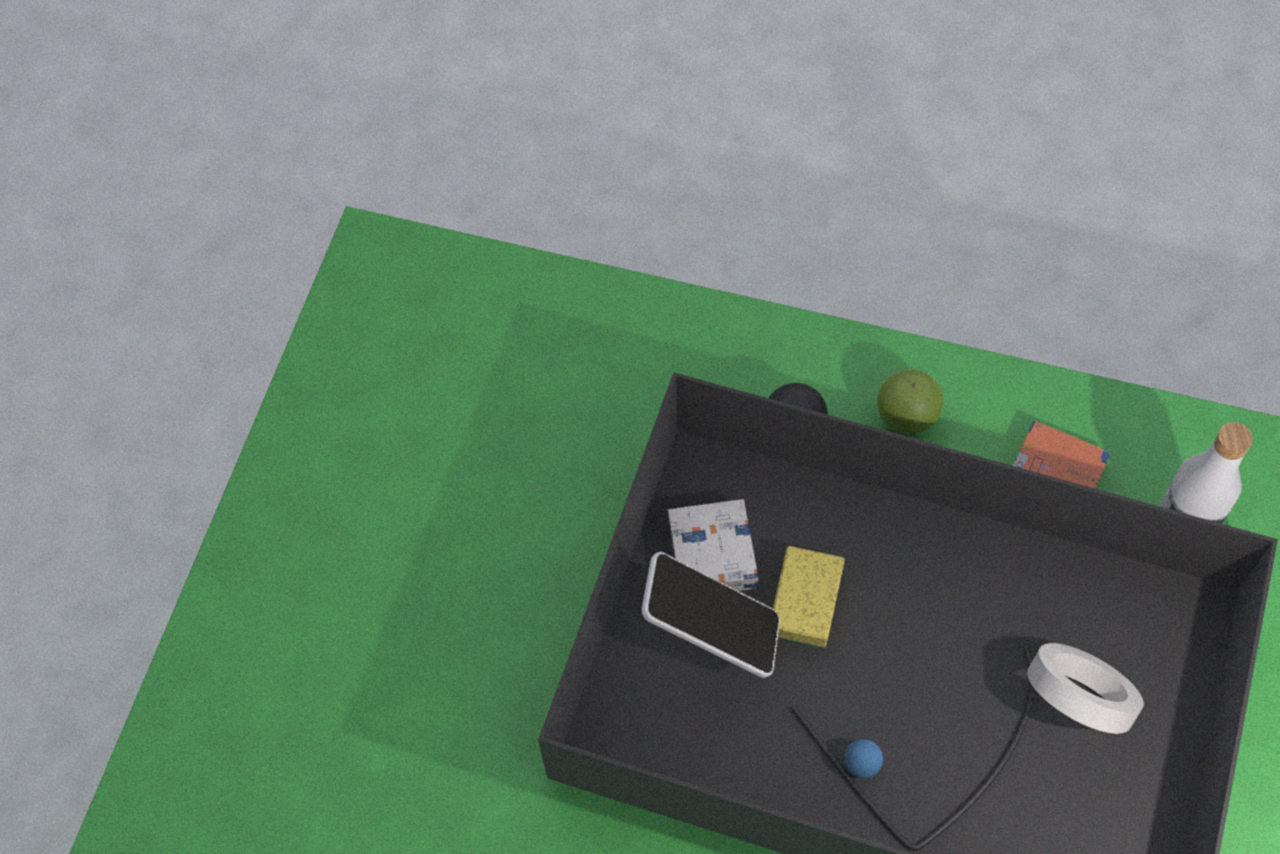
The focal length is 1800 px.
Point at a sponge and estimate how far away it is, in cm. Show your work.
Location: (807, 596)
Opposite edges: (796, 643), (815, 552)
Apparent size = √((815 - 796)² + (643 - 552)²) = 93 px
Actual size ≈ 9.5 cm
Depth = focal length · actual size / apparent size = 1800 · 9.5 / 93 = 183.9 cm
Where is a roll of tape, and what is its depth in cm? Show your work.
Location: (1092, 676)
Opposite edges: (1034, 658), (1135, 718)
Apparent size = √((1135 - 1034)² + (718 - 658)²) = 117 px
Actual size ≈ 10.6 cm
Depth = focal length · actual size / apparent size = 1800 · 10.6 / 117 = 163.1 cm
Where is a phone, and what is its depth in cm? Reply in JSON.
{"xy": [711, 614], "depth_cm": 171.5}
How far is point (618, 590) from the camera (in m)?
1.819
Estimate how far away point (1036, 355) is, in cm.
263.4
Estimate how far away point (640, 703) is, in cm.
176.6
